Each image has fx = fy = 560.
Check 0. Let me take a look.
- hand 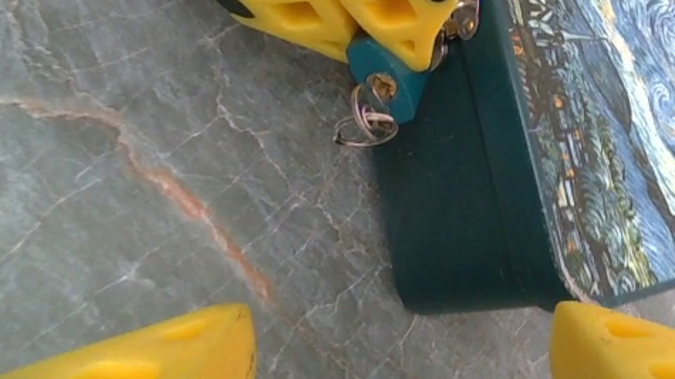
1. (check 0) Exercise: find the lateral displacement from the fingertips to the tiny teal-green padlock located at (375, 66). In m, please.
left 0.007m
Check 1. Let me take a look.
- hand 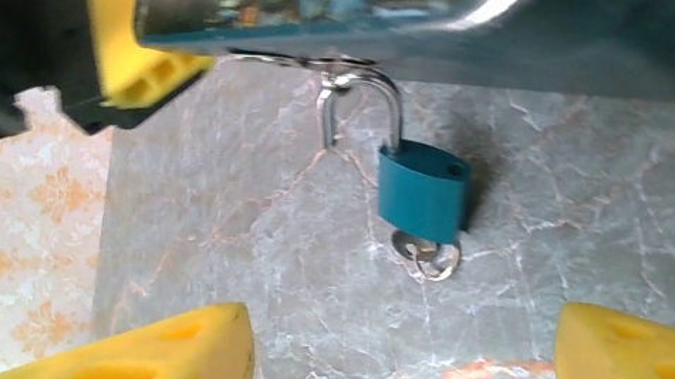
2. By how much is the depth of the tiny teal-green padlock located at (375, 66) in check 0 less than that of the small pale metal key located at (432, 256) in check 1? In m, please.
0.031m
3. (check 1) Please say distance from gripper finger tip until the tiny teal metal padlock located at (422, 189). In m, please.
0.051m
